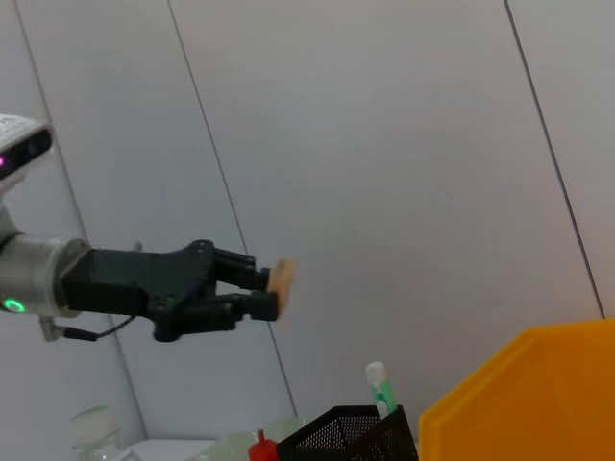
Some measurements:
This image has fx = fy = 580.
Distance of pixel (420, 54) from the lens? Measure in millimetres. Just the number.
552
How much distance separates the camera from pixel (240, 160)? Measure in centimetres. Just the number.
73.4
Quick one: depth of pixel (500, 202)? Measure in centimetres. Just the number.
53.1
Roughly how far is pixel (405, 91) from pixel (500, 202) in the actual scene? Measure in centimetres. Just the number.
14.1
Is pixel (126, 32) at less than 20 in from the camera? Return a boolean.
false
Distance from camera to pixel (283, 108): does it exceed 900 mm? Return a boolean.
false
